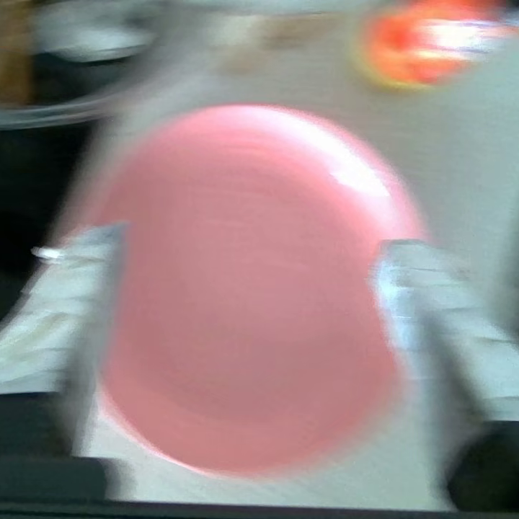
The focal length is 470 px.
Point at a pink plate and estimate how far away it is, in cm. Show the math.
Position in the image: (262, 202)
Opposite edges: (236, 106), (282, 468)
Apparent span = sqrt((282 - 236)**2 + (468 - 106)**2) = 365 px
Real span ~ 18.7 cm
Depth = focal length * real span / apparent span = 470 * 18.7 / 365 = 24.1 cm
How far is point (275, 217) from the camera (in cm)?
26.4
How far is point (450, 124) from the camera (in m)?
0.296
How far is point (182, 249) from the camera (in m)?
0.250
